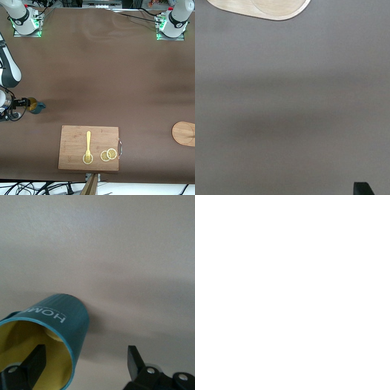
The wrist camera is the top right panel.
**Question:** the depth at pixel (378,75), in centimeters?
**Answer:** 57.2 cm

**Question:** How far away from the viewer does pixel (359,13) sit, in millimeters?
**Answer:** 540 mm

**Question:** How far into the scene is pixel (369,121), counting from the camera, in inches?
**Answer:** 23.5 in

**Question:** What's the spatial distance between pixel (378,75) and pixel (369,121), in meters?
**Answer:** 0.097 m

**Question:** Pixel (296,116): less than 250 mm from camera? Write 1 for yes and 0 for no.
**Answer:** 0

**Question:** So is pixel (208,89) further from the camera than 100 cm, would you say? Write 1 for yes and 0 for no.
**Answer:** 0

